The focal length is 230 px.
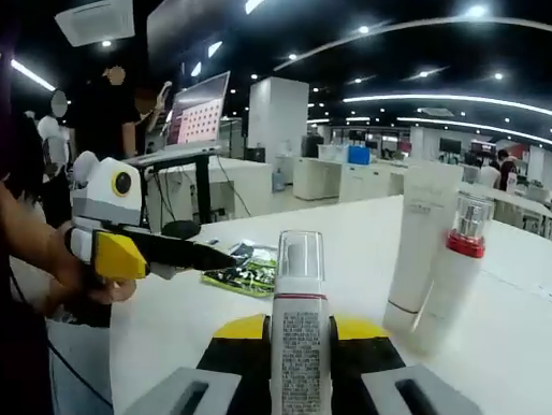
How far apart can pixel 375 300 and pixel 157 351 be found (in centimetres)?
27.7

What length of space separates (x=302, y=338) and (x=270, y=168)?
211.2cm

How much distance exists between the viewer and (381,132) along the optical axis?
4.998m

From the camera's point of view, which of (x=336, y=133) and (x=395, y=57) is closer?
(x=395, y=57)

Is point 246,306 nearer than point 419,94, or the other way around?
point 246,306

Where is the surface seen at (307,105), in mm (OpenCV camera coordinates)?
(691, -2384, 4909)

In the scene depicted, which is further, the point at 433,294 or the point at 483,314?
the point at 483,314

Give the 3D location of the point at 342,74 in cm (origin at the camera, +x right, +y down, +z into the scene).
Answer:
(135.4, -292.6, 420.5)

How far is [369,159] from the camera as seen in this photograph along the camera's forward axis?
3030mm

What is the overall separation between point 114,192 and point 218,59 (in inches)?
184.99

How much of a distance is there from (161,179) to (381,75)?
14.835 feet

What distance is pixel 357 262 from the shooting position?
373 mm

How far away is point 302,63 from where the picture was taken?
394.5 centimetres

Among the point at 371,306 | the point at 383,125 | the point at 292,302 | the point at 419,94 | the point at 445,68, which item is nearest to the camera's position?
the point at 292,302

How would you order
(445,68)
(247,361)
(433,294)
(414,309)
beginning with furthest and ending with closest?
(445,68) > (414,309) > (433,294) > (247,361)

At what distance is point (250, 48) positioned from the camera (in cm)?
338.8

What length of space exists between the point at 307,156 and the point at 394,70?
253.4 cm

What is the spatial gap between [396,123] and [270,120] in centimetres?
313.1

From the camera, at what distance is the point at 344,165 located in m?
3.018

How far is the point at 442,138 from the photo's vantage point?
4.126 metres

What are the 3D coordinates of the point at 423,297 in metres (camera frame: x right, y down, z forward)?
(0.147, 0.090, 0.180)

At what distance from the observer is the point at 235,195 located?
2.072 metres

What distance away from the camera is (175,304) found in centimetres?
25.6
